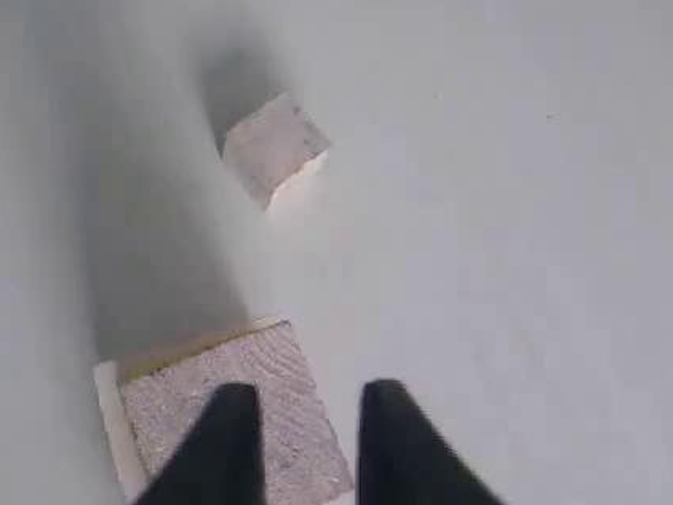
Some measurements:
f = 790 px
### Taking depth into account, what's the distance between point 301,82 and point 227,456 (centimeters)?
38.6cm

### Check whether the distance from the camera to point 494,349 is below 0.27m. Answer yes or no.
No

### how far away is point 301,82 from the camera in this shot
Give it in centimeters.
45.9cm

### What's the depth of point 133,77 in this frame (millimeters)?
439mm

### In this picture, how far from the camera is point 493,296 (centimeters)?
44.8cm

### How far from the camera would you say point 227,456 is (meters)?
0.093m

